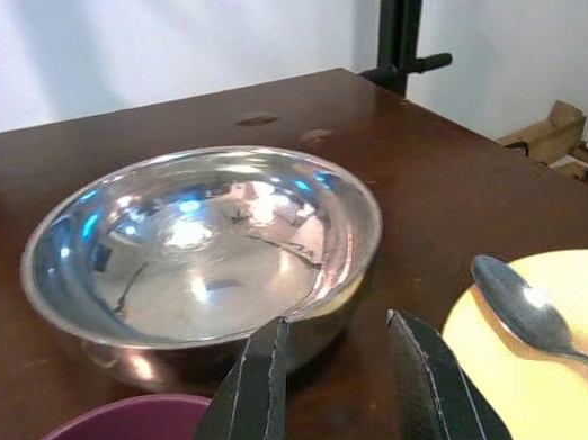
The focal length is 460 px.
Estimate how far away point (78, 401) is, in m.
0.244
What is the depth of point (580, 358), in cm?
23.3
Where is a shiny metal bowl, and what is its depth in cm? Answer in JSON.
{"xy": [174, 256], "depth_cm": 28.9}
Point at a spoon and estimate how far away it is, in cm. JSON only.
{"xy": [524, 308], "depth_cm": 25.4}
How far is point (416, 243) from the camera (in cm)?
33.2
